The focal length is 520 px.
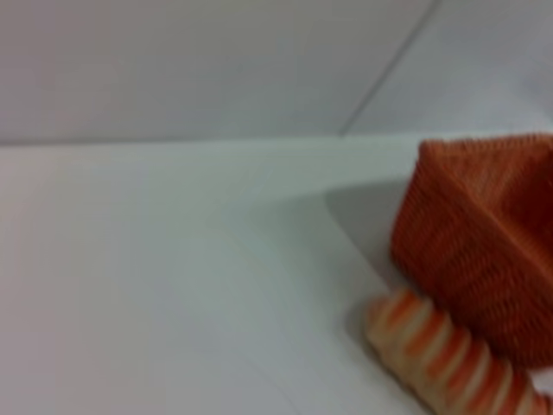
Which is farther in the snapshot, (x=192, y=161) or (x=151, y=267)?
(x=192, y=161)

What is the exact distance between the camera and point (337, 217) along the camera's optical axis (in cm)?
47.3

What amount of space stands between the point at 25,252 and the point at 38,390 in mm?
87

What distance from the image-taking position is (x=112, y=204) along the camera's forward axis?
1.211 feet

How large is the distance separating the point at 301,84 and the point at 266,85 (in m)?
0.040

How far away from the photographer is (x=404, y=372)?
1.185 feet

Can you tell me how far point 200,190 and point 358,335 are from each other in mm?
162

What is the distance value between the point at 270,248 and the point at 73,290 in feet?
0.485

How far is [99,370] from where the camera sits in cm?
28.3

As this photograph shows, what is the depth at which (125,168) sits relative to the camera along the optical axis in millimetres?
395

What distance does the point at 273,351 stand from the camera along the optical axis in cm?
33.6

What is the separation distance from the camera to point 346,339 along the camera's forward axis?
14.54 inches

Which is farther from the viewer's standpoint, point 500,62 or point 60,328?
point 500,62

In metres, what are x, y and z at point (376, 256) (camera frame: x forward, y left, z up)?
(0.456, -0.091, -0.040)

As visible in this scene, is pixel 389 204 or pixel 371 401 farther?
pixel 389 204

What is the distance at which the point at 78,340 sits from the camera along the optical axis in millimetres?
290

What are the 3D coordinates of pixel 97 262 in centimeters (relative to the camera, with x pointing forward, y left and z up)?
(33.0, 10.8, -3.3)
